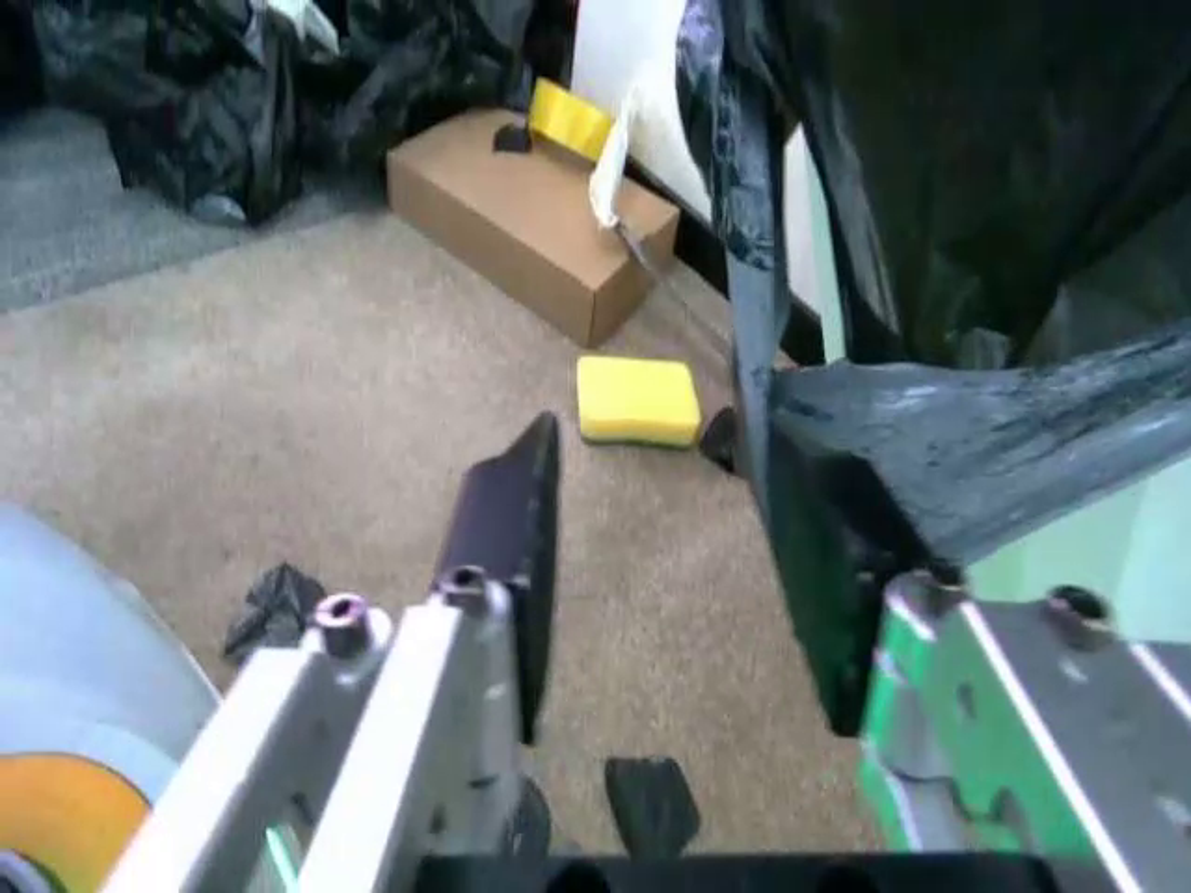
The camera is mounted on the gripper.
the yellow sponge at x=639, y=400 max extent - 112 mm
